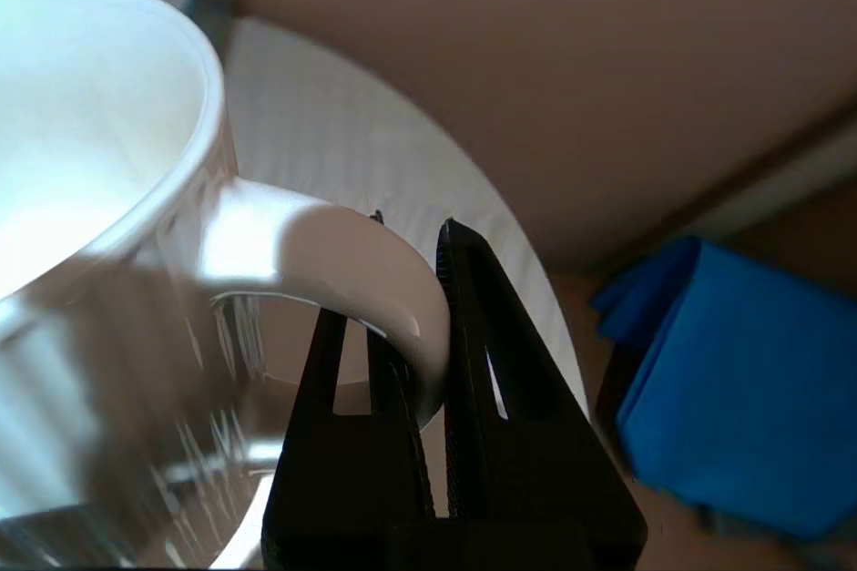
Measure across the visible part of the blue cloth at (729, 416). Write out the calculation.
Physical span ~ 25.2 cm
Endpoints: (692, 503), (790, 275)
Span in the image = sqrt((790 - 692)**2 + (503 - 275)**2) = 248 px
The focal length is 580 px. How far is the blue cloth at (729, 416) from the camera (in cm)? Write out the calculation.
Distance = focal length * physical span / span in the image = 580 * 25.2 / 248 = 58.9 cm
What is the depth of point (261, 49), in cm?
42.0
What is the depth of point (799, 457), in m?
0.57
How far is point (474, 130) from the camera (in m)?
0.56
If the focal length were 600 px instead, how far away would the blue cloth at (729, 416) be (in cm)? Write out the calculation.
Distance = focal length * physical span / span in the image = 600 * 25.2 / 248 = 61.0 cm
